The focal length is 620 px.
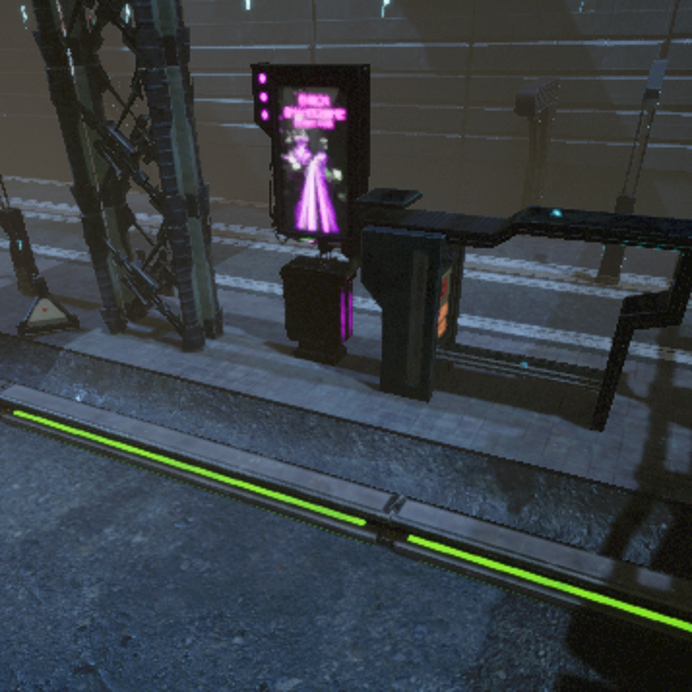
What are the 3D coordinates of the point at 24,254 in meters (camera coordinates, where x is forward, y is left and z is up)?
(18.30, 9.44, 2.54)

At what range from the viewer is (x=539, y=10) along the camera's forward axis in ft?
71.4

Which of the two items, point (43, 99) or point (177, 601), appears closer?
point (177, 601)

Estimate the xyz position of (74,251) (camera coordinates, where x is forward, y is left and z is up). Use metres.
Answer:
(22.82, 9.90, 3.29)

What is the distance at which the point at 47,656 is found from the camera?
857cm

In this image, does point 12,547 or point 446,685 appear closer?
point 446,685

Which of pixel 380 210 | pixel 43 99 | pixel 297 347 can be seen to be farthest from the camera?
pixel 43 99

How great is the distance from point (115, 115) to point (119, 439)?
2033cm

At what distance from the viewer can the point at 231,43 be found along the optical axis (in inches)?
1060

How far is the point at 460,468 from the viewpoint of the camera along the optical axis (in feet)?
38.1

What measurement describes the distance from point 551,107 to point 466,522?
16074mm

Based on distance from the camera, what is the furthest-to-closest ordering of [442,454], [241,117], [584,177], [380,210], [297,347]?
[241,117] → [584,177] → [297,347] → [380,210] → [442,454]

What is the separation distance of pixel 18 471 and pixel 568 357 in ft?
41.4

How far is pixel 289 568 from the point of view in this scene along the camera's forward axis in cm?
1021

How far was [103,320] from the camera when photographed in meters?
17.1

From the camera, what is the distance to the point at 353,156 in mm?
12539

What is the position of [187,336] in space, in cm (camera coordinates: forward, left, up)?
(1503, 388, 14)

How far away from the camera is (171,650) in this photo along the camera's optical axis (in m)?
8.69

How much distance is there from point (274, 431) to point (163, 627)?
4.94 meters

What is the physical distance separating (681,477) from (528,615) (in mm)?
3782

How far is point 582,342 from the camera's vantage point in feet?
51.3

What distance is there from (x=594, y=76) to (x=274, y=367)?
1489 cm
